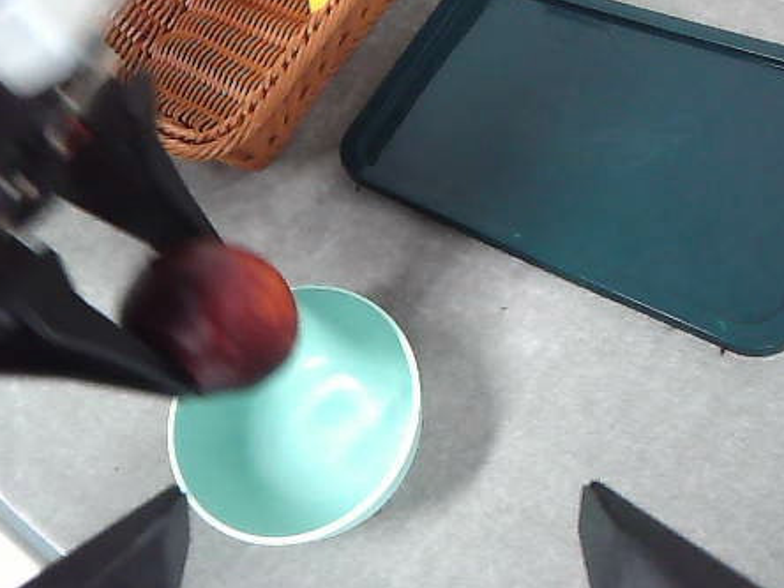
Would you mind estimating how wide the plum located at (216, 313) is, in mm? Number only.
54
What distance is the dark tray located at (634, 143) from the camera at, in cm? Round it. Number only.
42
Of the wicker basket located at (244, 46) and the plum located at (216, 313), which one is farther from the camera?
wicker basket
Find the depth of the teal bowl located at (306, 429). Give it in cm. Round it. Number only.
41
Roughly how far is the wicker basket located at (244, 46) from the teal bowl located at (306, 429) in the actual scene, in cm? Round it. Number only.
27
